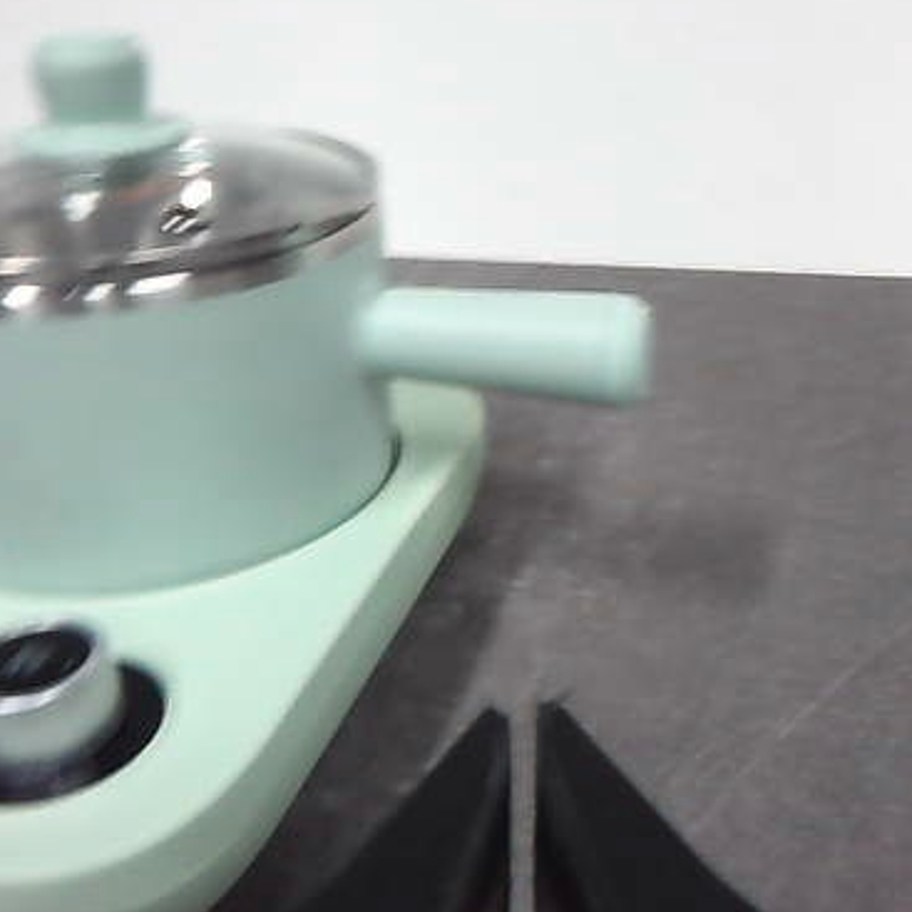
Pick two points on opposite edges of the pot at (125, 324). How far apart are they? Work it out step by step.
True size ≈ 14.7 cm
Edges: (110, 39), (324, 531)
Size in pixels = √((324 - 110)² + (531 - 39)²) = 537 px
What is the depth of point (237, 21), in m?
0.733
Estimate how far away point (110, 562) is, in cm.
30.3
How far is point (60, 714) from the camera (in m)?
0.243
